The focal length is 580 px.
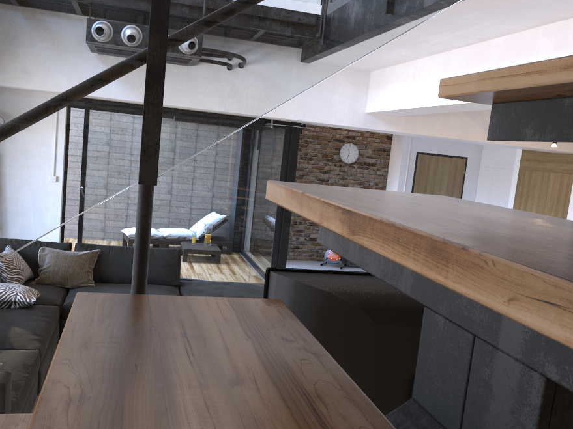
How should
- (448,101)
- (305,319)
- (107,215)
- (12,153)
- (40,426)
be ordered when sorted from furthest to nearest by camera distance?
1. (107,215)
2. (448,101)
3. (305,319)
4. (12,153)
5. (40,426)

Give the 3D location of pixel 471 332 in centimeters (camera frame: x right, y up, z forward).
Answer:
(15, -10, 48)

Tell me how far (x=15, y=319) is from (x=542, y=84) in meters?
3.99

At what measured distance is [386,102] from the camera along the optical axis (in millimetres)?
5945

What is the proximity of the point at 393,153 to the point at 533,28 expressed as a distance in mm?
6565

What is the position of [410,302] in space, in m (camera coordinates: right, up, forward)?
(0.20, -0.15, 0.96)

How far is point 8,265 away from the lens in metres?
4.58

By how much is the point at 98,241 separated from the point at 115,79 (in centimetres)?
657

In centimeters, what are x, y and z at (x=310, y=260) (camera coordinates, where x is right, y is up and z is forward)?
(43, -82, 1036)

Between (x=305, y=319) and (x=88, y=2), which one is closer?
(x=88, y=2)

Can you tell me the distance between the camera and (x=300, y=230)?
10.2m

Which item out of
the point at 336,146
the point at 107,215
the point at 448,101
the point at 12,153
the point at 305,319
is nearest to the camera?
the point at 12,153

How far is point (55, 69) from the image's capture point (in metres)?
0.84

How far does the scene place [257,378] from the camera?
58cm

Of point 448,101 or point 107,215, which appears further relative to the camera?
point 107,215

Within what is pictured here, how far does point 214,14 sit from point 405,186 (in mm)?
9510

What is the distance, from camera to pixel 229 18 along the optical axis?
0.89 meters

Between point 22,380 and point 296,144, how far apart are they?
173 inches

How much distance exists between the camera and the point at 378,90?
618 cm

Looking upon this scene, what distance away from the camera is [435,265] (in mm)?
385

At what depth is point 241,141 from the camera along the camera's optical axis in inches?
271

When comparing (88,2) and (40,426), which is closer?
(40,426)

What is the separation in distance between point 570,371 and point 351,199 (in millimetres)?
321
